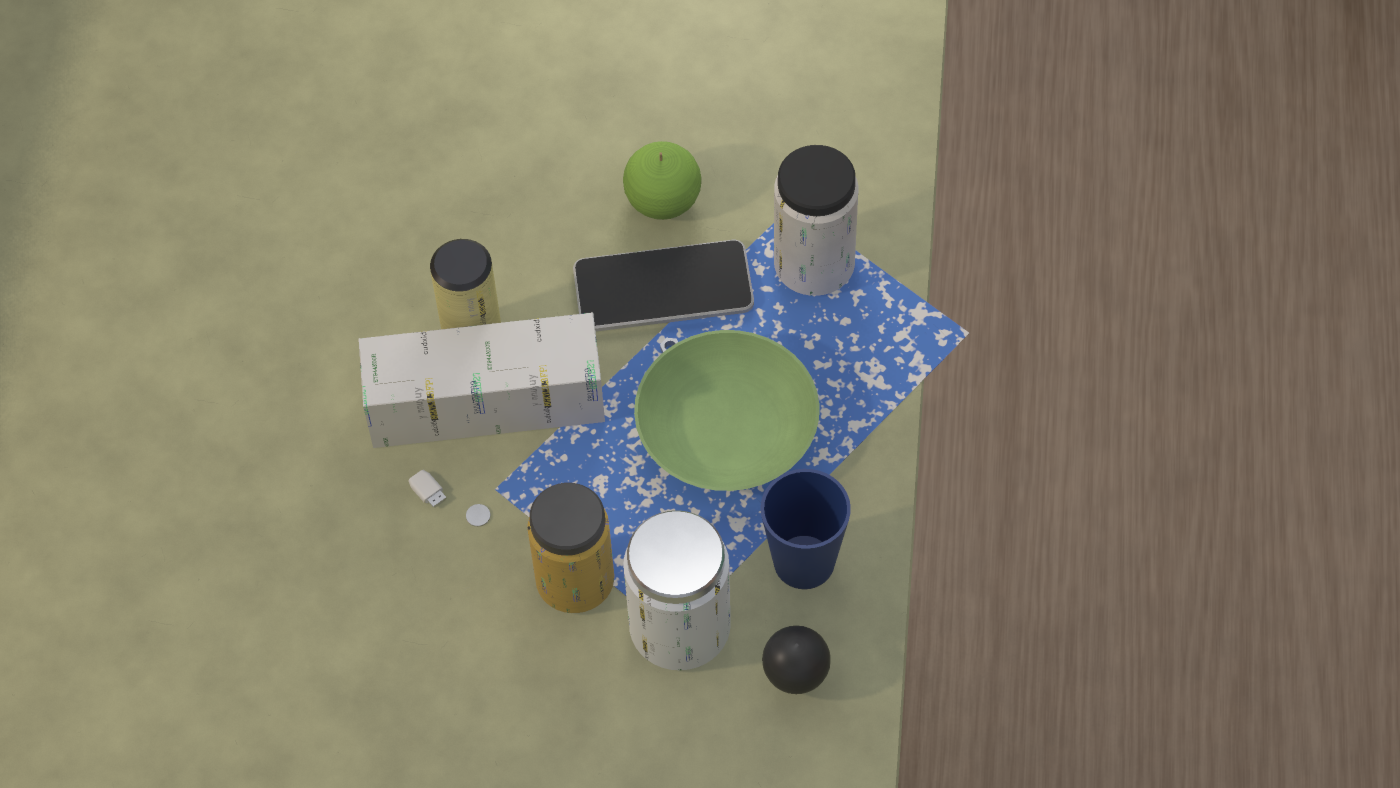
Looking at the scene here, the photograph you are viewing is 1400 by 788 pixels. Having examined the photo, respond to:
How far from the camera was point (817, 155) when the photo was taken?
8.241 feet

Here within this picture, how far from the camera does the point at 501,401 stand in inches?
98.23

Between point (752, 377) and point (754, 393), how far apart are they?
0.049ft

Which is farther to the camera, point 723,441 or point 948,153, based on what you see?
point 948,153

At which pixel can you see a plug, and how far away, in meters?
[427, 488], 2.508 meters

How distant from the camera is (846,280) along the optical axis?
260.5cm

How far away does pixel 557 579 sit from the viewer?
239.7 centimetres

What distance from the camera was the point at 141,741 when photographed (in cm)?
240.5

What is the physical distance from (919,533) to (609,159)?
2.668ft

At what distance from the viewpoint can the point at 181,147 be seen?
8.873 feet

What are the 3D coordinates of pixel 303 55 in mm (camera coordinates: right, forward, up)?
(-377, 2755, 322)

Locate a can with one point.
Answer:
(464,284)

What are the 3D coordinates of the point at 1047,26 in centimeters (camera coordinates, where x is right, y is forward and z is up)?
(44.2, 368.3, 46.7)

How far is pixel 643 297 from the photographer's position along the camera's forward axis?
2.60 meters

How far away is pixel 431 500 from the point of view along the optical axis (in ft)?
8.22

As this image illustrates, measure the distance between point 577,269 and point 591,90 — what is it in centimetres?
20.5

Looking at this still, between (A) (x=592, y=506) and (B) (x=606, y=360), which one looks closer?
(A) (x=592, y=506)

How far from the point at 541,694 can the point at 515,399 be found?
259mm
